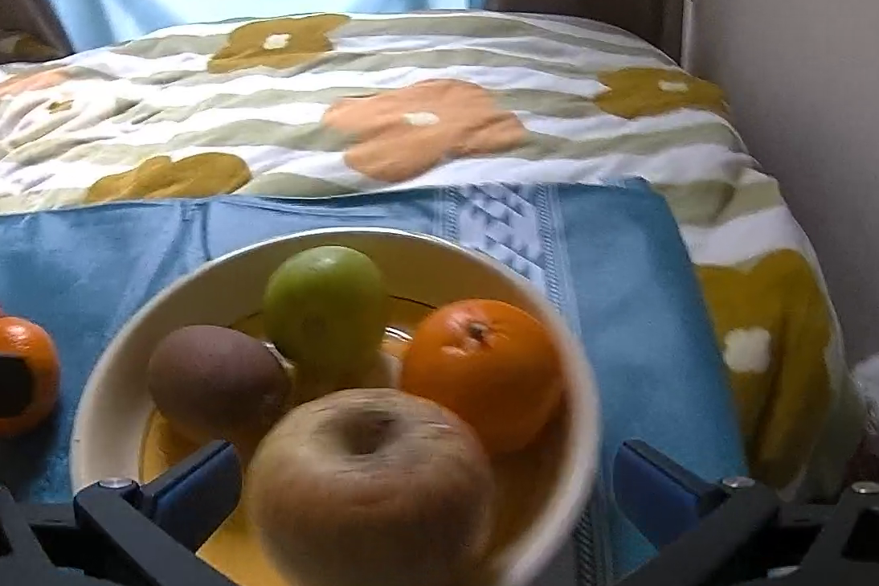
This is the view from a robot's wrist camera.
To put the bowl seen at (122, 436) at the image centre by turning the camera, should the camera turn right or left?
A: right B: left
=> B: left
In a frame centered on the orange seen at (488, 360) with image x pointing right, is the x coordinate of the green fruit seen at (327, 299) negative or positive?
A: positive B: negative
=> B: negative
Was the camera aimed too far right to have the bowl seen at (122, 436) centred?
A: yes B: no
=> A: yes
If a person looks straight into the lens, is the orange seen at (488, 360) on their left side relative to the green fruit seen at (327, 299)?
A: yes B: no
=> A: yes
